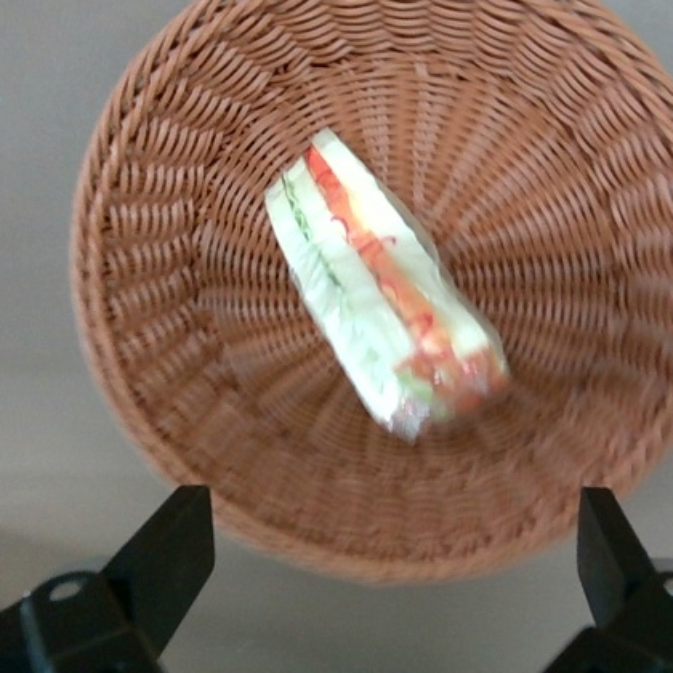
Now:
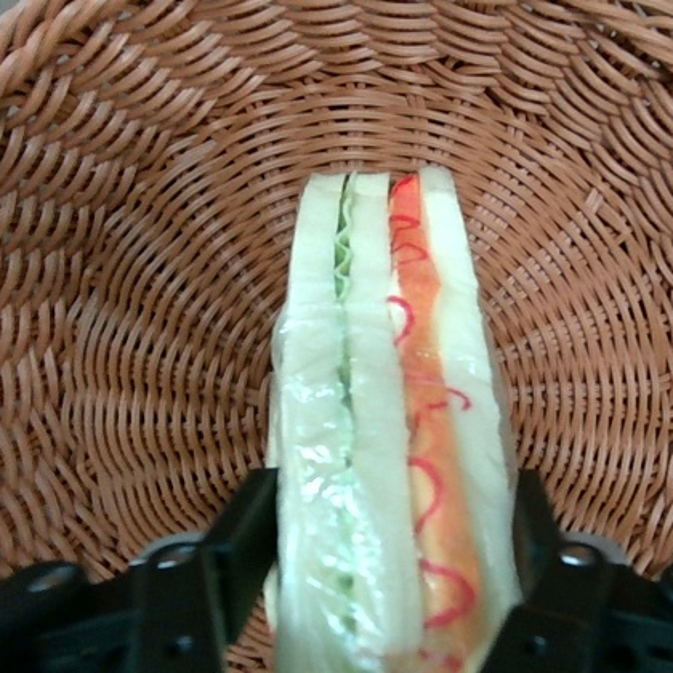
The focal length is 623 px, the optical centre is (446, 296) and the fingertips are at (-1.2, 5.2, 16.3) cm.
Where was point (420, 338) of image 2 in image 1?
[354, 227]
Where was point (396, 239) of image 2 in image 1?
[322, 188]
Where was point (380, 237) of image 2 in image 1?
[314, 193]
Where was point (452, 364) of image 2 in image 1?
[377, 228]
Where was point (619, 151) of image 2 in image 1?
[405, 32]
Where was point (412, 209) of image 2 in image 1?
[321, 165]
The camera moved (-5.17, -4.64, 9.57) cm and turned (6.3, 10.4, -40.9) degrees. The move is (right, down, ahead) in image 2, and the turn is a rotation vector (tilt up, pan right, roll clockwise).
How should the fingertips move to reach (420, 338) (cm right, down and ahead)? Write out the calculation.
Match in image 1: (354, 227)
Lens distortion: small
With the camera's turn undone = (354, 227) rotated by (-6.3, -10.4, 40.9) degrees = (292, 205)
Disparity in y = 205 - 338 = -133 px
Pixels from centre = 205 - 296 = -91 px
Depth = (focal length * move down - pixels from centre * move ahead) / disparity = (623 * (-4.64) - (-91) * 9.57) / (-133) = (-2890.72 - (-870.87)) / (-133) = -2019.85 / (-133) = 15.2 cm
Right of the camera = (x - centre x) * depth / focal length = (420 - 446) * 15.2 / 623 = -0.6 cm
Down from the camera = (y - centre y) * depth / focal length = (338 - 296) * 15.2 / 623 = 1.0 cm
From the fingertips = (right, down, depth) - fingertips = (-0.6, 1.0, 15.2) - (-1.2, 5.2, 16.3) = (0.6, -4.2, -1.1) cm
Would closing now pinch that exact spot? no
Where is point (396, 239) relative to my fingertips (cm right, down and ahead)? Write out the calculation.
Match in image 1: (322, 188)
Lens distortion: small
With the camera's turn undone = (322, 188) rotated by (-6.3, -10.4, 40.9) degrees = (294, 154)
Disparity in x = 294 - 396 = -102 px
Pixels from centre = 294 - 446 = -152 px
Depth = (focal length * move right - pixels from centre * move ahead) / disparity = (623 * (-5.17) - (-152) * 9.57) / (-102) = (-3220.91 - (-1454.64)) / (-102) = -1766.27 / (-102) = 17.3 cm
Right of the camera = (x - centre x) * depth / focal length = (396 - 446) * 17.3 / 623 = -1.4 cm
Down from the camera = (y - centre y) * depth / focal length = (239 - 296) * 17.3 / 623 = -1.6 cm
From the fingertips = (right, down, depth) - fingertips = (-1.4, -1.6, 17.3) - (-1.2, 5.2, 16.3) = (-0.2, -6.8, 1.0) cm
Would closing now pinch that exact spot? no
